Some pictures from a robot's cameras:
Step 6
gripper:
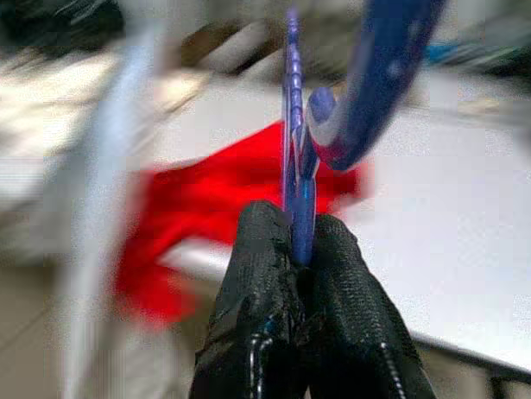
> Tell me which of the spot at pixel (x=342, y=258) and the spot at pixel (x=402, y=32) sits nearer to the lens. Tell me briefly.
I'd say the spot at pixel (x=402, y=32).
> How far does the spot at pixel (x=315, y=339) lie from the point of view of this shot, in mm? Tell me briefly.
I'd estimate 61 mm.
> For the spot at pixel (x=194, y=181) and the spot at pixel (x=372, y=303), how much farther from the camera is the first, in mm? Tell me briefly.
That's about 383 mm.
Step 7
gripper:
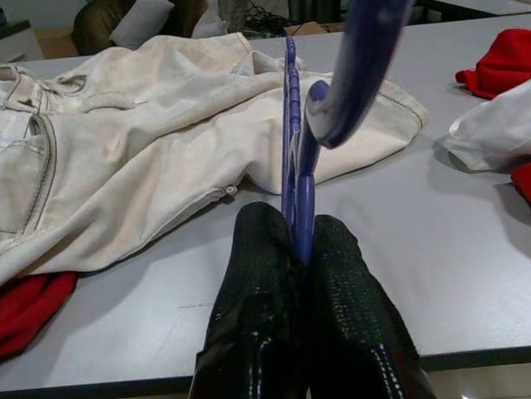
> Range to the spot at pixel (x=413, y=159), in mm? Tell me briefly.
About 287 mm from the camera.
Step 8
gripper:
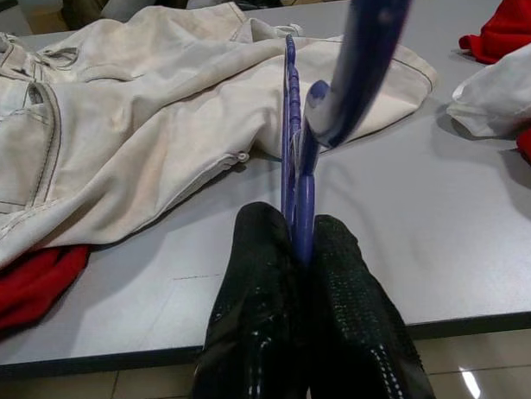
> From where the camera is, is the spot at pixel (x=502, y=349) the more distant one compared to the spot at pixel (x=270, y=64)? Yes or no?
Yes
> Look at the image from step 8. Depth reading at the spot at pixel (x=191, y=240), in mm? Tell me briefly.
Roughly 204 mm.
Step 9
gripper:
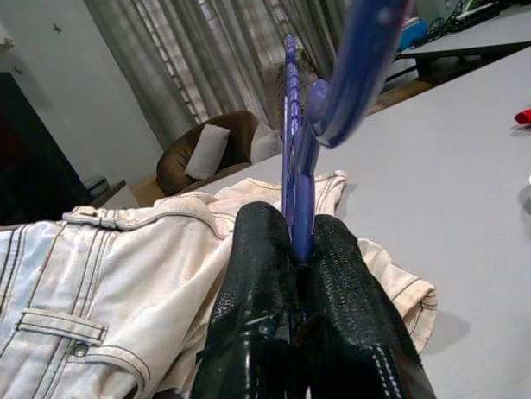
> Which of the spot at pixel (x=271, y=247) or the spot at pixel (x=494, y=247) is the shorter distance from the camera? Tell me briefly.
The nearer one is the spot at pixel (x=271, y=247).
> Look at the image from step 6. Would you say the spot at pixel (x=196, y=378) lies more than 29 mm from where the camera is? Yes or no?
Yes
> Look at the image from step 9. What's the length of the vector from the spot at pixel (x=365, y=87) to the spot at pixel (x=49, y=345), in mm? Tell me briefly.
~269 mm
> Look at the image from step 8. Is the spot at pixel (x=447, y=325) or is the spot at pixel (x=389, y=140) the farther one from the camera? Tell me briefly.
I think the spot at pixel (x=389, y=140).
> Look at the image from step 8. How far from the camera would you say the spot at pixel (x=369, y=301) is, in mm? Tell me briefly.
Estimated at 62 mm.
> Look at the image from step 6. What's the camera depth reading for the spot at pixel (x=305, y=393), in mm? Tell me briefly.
About 60 mm from the camera.
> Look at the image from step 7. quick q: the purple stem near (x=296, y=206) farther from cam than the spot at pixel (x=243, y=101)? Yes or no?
No
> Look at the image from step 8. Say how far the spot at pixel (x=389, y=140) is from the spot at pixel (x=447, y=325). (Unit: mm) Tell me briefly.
approx 147 mm
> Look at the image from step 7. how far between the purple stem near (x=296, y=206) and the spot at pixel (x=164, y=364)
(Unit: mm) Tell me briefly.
Around 129 mm.
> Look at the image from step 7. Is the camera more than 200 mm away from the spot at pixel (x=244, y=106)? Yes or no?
Yes
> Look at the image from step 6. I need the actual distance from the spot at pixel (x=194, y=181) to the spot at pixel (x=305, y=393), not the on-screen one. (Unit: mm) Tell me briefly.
About 399 mm, straight-line.
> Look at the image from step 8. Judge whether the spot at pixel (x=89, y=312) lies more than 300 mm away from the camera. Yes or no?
No
